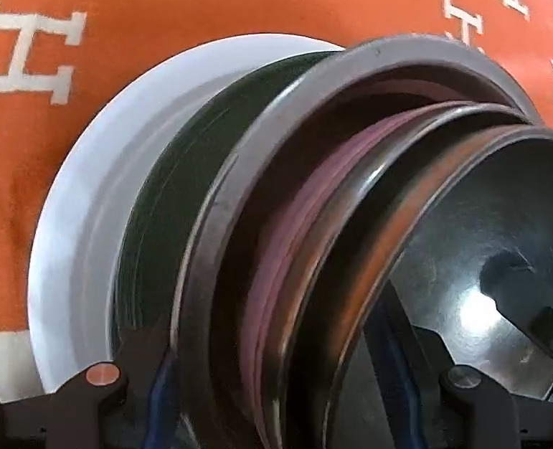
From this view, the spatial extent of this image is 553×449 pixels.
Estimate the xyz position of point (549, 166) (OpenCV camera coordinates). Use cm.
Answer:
(8.9, -1.7, 12.3)

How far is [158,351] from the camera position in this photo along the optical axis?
3.59 inches

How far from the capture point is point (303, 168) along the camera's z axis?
0.332ft

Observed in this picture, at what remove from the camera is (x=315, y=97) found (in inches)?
3.77

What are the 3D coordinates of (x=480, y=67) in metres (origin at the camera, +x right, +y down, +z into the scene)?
(0.064, -0.048, 0.121)

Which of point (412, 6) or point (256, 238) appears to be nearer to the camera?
point (256, 238)

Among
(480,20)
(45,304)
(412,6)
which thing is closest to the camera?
(45,304)

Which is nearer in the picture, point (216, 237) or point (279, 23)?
point (216, 237)

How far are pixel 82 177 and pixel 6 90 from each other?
4.3 cm

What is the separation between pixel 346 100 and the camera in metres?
0.107

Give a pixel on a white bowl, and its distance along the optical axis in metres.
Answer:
[82,225], 0.126 metres

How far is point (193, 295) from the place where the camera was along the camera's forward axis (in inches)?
3.60

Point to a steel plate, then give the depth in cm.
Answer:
(226, 196), 9.1 cm

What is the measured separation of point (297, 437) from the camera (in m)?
0.088

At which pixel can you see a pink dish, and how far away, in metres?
(282, 260), 0.089 metres

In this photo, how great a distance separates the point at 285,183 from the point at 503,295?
9.5cm

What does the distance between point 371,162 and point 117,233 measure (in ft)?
0.272

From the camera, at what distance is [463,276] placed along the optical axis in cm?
14.3

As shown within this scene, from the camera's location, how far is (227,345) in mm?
97
